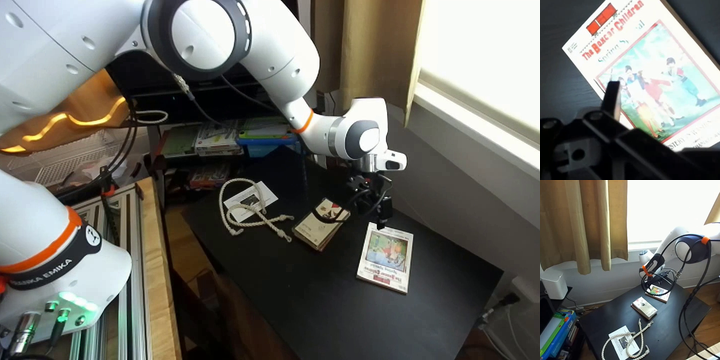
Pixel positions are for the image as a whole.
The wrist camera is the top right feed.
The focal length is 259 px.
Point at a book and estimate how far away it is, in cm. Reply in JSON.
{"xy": [656, 67], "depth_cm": 27.9}
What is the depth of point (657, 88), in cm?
28.4
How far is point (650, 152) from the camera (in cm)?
8.6
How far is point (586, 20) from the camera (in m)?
0.296
